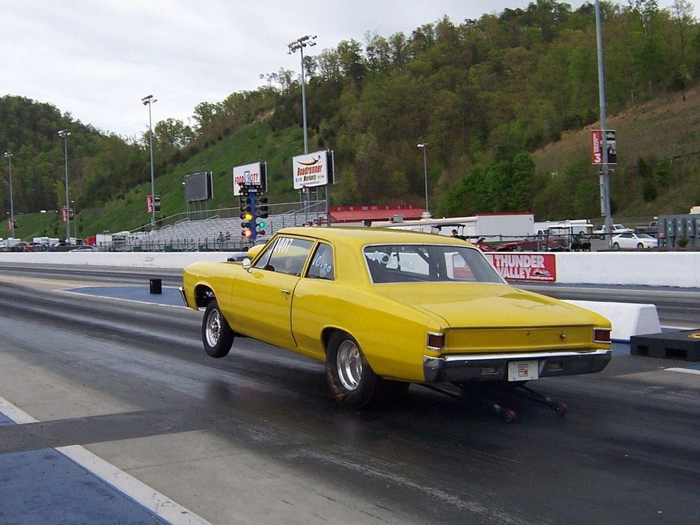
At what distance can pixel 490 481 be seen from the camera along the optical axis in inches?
211

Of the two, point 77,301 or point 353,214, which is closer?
point 77,301

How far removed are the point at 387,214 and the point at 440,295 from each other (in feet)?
222

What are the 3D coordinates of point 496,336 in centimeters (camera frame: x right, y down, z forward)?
(115, 58, 656)

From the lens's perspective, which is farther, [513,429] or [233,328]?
[233,328]

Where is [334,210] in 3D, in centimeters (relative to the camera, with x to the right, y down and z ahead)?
(-139, -467, 7506)

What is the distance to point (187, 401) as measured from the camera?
8.06 m

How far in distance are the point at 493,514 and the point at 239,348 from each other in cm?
725

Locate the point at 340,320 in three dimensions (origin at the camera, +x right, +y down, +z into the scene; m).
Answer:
(-0.08, 0.50, 7.29)

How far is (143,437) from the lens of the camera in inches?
262

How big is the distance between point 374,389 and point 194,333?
6.94 metres

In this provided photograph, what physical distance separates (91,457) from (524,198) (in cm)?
7471

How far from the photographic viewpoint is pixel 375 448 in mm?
6188

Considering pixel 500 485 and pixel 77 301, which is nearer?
pixel 500 485

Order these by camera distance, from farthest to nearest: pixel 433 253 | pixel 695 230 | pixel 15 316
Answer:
1. pixel 695 230
2. pixel 15 316
3. pixel 433 253

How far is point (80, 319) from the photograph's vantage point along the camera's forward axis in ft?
53.7

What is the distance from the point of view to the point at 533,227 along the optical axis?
176ft

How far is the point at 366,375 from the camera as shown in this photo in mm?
7145

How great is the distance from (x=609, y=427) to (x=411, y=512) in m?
2.63

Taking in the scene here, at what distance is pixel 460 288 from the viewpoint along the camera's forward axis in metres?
7.61

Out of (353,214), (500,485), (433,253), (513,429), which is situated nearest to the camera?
(500,485)

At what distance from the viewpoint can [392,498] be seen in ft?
16.5

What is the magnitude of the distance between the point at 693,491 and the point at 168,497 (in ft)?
10.5
